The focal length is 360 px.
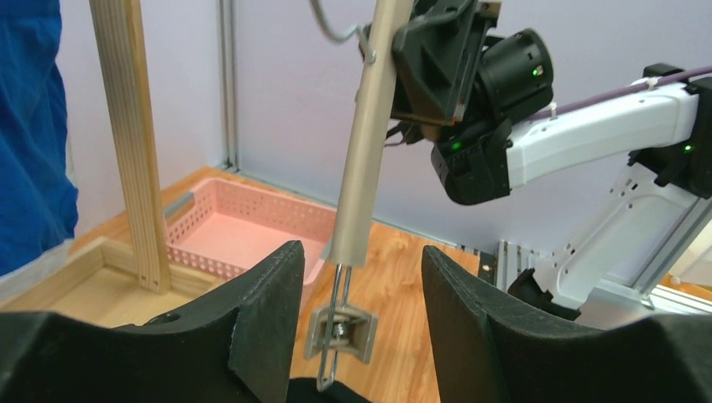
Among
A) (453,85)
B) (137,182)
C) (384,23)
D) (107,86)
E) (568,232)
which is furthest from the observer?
(568,232)

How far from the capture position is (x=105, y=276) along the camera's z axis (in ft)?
1.883

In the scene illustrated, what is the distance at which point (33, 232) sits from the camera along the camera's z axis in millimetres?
242

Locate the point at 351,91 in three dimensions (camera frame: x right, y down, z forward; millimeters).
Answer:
(-25, -254, 807)

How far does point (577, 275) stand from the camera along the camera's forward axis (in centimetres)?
45.2

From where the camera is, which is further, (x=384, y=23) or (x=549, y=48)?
(x=549, y=48)

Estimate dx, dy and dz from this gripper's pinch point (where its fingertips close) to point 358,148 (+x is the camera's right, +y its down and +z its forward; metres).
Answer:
(-0.001, -0.043, 0.009)

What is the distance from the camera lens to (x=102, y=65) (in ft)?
1.252

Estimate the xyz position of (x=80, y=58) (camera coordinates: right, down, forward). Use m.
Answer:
(-0.442, -0.230, 0.560)

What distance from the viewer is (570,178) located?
0.736 m

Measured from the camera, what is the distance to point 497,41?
0.315 m

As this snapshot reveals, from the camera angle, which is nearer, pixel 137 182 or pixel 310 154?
pixel 137 182

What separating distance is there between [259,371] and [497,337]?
0.058m

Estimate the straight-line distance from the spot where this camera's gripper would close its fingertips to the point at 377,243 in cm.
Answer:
61.9

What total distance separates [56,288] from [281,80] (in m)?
0.588

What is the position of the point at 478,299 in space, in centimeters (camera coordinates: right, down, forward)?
(2.8, 2.3, 8.8)

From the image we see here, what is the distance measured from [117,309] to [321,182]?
1.751 feet

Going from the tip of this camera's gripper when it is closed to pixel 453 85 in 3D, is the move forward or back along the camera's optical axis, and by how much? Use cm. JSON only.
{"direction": "forward", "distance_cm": 8.5}

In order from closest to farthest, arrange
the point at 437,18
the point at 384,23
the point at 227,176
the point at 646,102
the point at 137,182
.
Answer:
the point at 384,23, the point at 437,18, the point at 646,102, the point at 137,182, the point at 227,176

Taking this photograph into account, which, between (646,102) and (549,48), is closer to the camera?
(646,102)

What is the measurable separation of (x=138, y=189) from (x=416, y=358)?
453 mm

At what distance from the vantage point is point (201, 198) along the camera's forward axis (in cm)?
70.3

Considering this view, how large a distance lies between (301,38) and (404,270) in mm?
544

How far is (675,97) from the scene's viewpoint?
330mm

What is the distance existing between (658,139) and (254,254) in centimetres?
61.1

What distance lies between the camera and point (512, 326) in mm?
66

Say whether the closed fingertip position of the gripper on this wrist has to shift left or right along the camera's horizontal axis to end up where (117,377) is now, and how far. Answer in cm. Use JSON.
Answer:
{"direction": "left", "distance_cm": 2.9}
